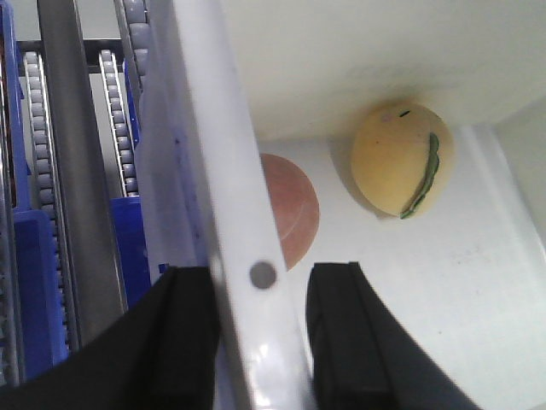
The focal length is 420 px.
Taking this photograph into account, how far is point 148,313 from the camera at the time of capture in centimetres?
8.6

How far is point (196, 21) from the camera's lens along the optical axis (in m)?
0.113

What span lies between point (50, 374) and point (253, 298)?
3.8 centimetres

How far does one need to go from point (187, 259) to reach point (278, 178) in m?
0.125

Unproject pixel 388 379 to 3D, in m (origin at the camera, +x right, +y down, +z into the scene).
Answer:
(0.020, 0.031, 0.068)

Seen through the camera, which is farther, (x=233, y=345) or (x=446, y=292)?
(x=446, y=292)

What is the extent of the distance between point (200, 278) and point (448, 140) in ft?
0.875

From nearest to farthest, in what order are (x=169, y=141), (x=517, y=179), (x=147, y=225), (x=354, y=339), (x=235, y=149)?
(x=354, y=339)
(x=235, y=149)
(x=169, y=141)
(x=147, y=225)
(x=517, y=179)

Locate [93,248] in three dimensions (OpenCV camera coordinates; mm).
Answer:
(-129, 48, 326)

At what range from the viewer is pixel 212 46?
0.112m

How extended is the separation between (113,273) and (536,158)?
0.384 metres

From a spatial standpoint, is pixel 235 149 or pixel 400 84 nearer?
pixel 235 149

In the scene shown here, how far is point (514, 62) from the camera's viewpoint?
1.046ft

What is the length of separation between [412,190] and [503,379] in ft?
0.565

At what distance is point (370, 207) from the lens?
1.198ft

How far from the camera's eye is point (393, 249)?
35.1 centimetres

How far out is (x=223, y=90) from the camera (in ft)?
0.358

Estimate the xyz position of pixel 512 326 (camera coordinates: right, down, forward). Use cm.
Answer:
(21.1, 11.7, 35.5)

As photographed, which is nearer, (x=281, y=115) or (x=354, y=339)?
(x=354, y=339)

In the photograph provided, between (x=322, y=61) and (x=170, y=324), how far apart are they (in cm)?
21.0

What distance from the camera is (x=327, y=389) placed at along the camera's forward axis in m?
0.072

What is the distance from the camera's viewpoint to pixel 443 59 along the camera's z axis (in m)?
0.297

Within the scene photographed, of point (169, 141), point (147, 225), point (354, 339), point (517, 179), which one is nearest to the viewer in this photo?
point (354, 339)
